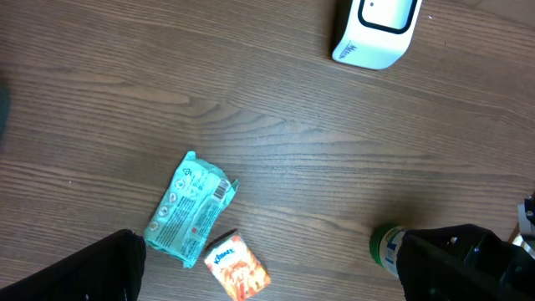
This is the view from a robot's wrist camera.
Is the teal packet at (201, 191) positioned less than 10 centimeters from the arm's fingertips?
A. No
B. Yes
A.

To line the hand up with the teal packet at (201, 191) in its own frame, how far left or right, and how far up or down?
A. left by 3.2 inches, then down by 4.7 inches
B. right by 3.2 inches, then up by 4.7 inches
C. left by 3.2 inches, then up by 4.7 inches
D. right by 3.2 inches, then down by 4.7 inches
A.

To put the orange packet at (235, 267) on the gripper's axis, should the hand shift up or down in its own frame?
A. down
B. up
A.

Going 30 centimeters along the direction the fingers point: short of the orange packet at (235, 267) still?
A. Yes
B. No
B.

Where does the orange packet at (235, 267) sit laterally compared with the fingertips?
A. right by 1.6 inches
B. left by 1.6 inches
B.

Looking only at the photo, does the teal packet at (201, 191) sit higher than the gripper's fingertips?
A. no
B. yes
B.

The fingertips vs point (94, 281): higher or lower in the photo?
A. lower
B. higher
B.

